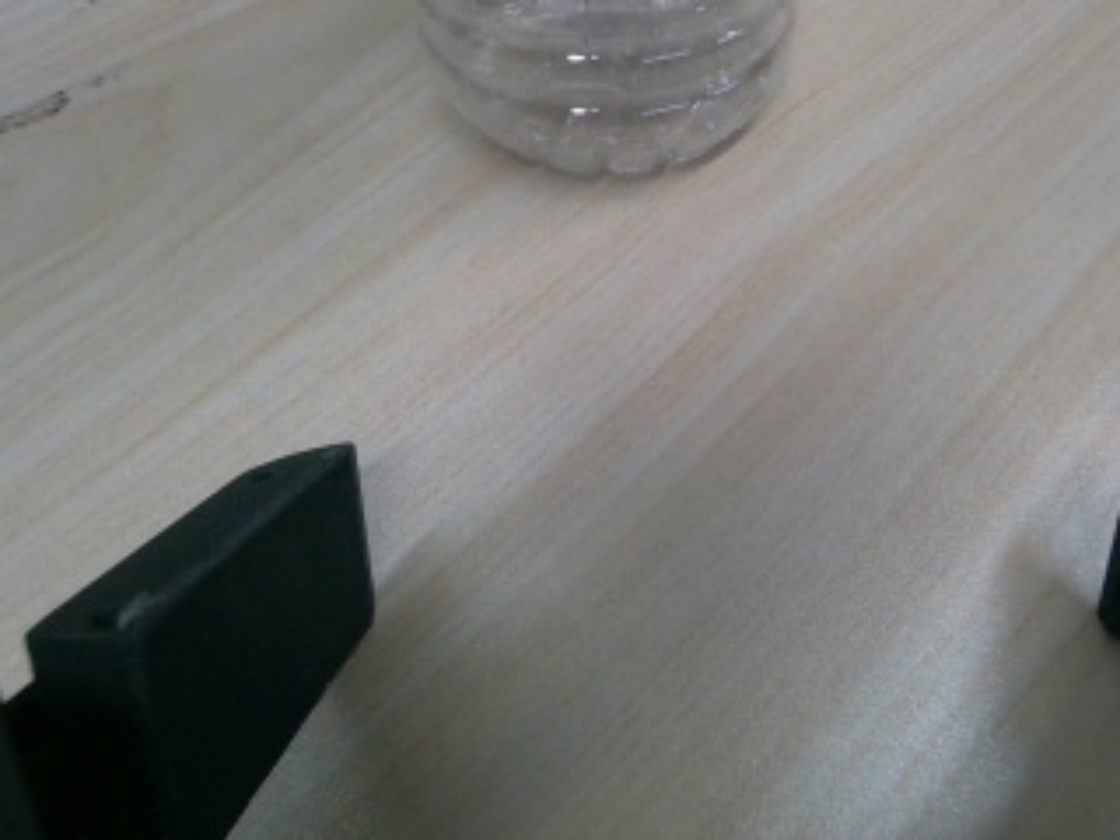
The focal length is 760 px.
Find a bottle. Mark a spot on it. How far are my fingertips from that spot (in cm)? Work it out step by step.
Where the fingertips would meet: pixel (733, 470), depth ≈ 11.4 cm
Bottle: pixel (610, 85), depth ≈ 12.5 cm
Forward = object depth - fingertip depth = 12.5 - 11.4 = 1.1 cm
Right of the fingertips ≈ -1.9 cm
Down from the fingertips ≈ -6.2 cm
Total distance = √(forward² + right² + down²) = √(1.1² + (-1.9)² + (-6.2)²) = 6.6 cm
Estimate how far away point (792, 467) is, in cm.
10.8
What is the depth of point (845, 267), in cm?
12.3
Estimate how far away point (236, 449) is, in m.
0.11
